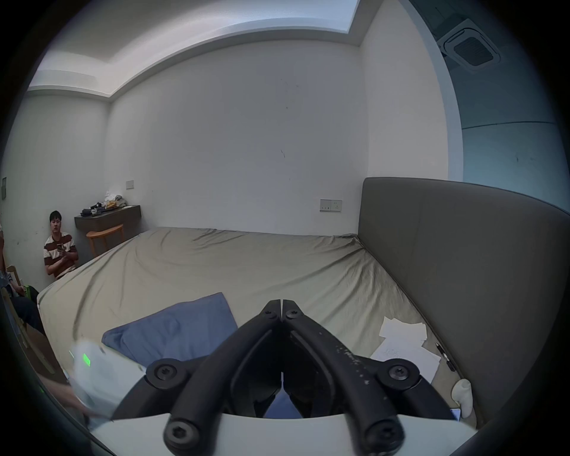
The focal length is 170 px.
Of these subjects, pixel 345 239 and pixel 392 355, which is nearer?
pixel 392 355

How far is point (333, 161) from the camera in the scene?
3.948ft

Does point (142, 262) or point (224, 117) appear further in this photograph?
point (224, 117)

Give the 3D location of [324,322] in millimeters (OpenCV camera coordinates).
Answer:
(134, 316, 503)

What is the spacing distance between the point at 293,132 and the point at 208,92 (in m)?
0.900

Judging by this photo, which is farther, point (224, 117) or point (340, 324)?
point (224, 117)

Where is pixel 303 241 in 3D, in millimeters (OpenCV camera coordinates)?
(135, 96, 1227)

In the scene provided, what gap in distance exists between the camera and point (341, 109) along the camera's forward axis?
3.533 ft

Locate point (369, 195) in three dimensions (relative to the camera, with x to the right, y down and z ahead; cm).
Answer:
(58.9, -23.0, 107.4)

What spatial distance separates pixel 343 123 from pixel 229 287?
1.362 metres

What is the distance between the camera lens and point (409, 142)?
626 mm

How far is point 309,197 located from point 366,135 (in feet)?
2.294

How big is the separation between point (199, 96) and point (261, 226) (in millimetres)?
1367

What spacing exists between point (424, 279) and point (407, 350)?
0.887 ft

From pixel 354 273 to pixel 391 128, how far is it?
894 mm

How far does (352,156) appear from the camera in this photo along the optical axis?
3.861 ft

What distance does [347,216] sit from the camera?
1313 mm

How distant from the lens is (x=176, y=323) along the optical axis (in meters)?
0.438

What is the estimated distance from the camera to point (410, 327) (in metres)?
0.408

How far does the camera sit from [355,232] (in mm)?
1343

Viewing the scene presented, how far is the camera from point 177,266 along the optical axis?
0.790m

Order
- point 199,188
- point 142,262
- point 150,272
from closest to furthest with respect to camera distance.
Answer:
1. point 150,272
2. point 142,262
3. point 199,188

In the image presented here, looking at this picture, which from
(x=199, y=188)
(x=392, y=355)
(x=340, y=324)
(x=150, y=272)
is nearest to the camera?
(x=392, y=355)
